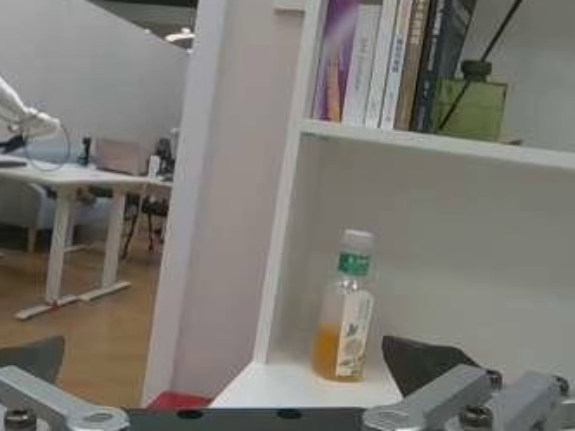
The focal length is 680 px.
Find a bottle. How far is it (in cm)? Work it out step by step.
Pixel: (347, 303)
Opposite edges: (335, 379), (358, 230)
Apparent size = √((358 − 335)² + (379 − 230)²) = 151 px
Real size ≈ 20.1 cm
Depth = focal length × real size ÷ apparent size = 680 × 20.1 ÷ 151 = 90.5 cm
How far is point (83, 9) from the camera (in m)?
5.67
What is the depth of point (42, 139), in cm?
358.8
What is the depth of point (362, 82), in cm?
93.5
